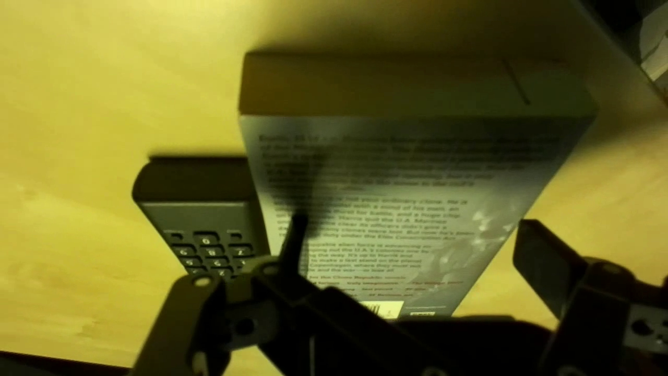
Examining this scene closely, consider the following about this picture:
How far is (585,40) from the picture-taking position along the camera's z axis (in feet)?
0.410

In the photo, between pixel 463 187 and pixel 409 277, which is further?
pixel 409 277

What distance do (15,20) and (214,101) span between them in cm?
6.2

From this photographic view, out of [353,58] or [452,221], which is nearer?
[353,58]

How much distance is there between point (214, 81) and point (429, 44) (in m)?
0.076

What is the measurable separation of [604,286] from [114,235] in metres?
0.232

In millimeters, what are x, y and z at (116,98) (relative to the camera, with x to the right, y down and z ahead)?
(-82, -34, 142)

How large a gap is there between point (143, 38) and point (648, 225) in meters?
0.266

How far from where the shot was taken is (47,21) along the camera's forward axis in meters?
0.118

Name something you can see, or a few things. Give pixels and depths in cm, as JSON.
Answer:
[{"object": "remote", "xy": [209, 241], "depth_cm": 17.7}, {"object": "book", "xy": [402, 193], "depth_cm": 14.0}]

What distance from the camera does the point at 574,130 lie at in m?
0.115

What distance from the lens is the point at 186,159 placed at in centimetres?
16.9

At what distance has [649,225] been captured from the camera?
0.216 metres

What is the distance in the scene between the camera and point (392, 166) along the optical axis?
0.421 feet

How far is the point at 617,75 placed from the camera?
13.5cm

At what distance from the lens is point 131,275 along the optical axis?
0.262 metres

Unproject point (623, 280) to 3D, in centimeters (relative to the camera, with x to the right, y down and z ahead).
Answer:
(8.2, 2.6, 11.0)

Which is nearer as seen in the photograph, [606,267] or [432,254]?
[606,267]
